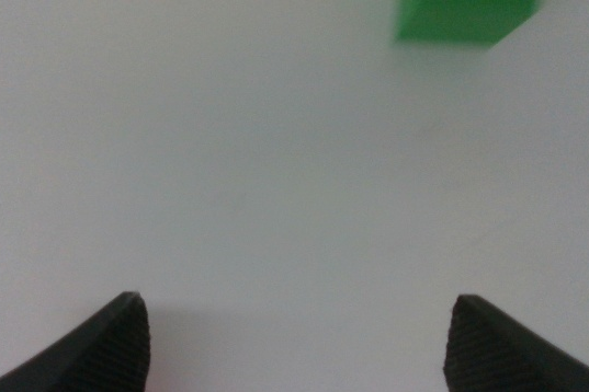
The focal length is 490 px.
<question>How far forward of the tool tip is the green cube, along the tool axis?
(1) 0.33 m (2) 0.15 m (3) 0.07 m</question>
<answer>(2)</answer>
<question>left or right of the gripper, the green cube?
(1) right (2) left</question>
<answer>(1)</answer>
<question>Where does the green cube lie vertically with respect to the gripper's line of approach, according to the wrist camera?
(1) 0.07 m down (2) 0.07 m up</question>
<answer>(2)</answer>
